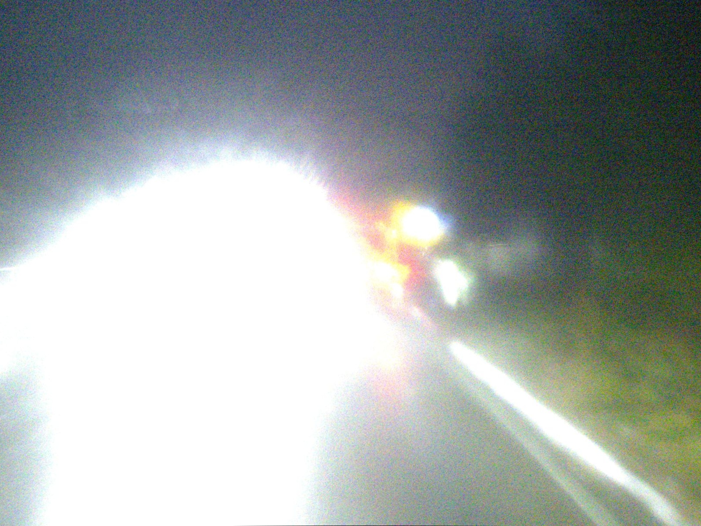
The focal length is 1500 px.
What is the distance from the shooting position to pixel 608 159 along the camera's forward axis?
28.1 meters

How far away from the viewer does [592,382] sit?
39.1 ft

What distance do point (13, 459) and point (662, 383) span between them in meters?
4.92

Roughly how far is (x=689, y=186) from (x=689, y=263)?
5.19 ft

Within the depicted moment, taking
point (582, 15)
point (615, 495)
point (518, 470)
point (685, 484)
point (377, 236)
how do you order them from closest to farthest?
1. point (685, 484)
2. point (615, 495)
3. point (518, 470)
4. point (377, 236)
5. point (582, 15)

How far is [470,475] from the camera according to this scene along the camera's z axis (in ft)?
30.3

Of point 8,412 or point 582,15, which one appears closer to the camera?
point 8,412

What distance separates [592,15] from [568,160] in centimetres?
284

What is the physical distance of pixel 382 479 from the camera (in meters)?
9.28

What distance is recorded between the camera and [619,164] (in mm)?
28401

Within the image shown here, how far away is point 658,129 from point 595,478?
14.1 m

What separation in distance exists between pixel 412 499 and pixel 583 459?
1.82 meters

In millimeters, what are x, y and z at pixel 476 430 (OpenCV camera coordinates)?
(961, 1261, 11405)

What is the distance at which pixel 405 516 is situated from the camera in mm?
8214

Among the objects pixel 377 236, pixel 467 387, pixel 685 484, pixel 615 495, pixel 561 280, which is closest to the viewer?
pixel 685 484

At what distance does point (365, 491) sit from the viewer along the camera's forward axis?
28.8 feet

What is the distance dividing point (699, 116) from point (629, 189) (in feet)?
29.4

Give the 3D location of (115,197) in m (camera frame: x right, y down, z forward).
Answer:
(-12.11, -3.38, 77.46)

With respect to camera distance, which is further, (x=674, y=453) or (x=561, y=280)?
(x=561, y=280)

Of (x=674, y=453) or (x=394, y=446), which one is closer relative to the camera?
(x=674, y=453)

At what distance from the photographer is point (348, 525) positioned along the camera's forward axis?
7743 mm

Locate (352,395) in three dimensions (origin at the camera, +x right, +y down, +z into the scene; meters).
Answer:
(0.01, 1.24, 14.20)

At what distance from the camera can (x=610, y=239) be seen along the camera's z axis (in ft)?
94.3
